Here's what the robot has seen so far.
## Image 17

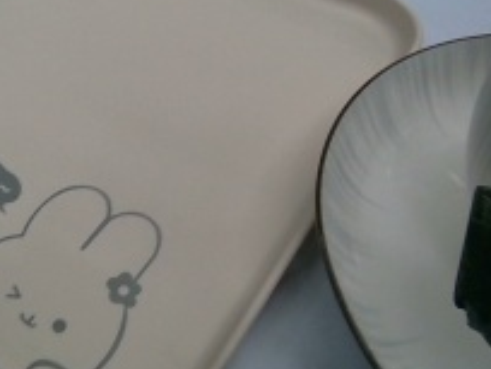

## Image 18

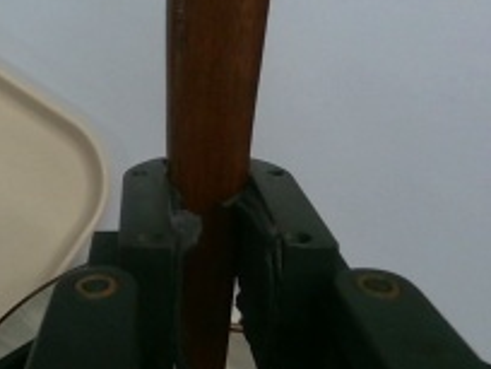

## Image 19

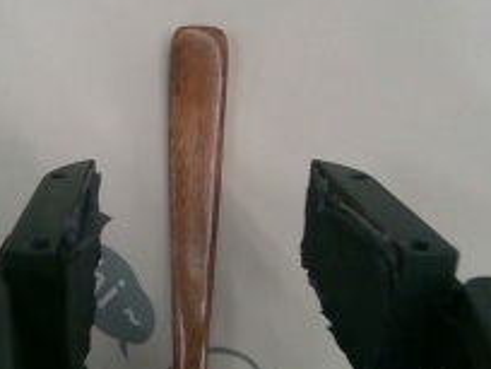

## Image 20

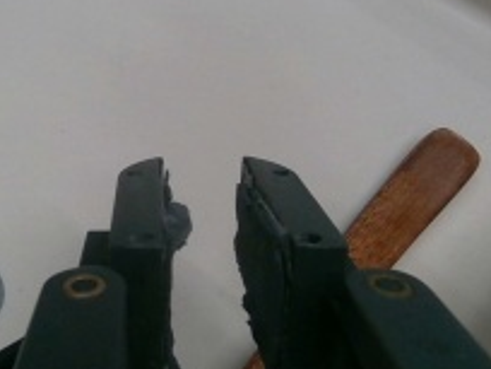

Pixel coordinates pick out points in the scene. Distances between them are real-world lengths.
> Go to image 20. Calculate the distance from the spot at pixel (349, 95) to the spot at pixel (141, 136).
Roughly 6.6 cm
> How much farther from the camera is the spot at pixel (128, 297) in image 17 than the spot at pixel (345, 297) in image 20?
9.6 cm
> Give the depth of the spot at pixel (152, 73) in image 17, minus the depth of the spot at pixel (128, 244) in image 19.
8.6 cm
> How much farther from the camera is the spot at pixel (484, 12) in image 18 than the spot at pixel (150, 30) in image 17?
5.9 cm
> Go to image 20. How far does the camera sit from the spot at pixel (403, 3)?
Roughly 18.8 cm
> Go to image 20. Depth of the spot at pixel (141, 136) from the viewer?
Roughly 15.4 cm
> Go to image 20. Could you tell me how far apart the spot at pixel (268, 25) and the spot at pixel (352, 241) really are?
Roughly 7.9 cm
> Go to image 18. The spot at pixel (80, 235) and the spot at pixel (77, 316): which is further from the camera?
The spot at pixel (80, 235)
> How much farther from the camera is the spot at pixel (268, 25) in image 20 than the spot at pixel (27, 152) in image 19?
3.2 cm
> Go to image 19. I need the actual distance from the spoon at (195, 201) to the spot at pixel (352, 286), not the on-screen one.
Roughly 6.8 cm
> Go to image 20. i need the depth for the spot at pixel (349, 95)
Roughly 17.0 cm
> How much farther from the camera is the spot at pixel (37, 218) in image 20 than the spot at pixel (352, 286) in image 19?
5.3 cm
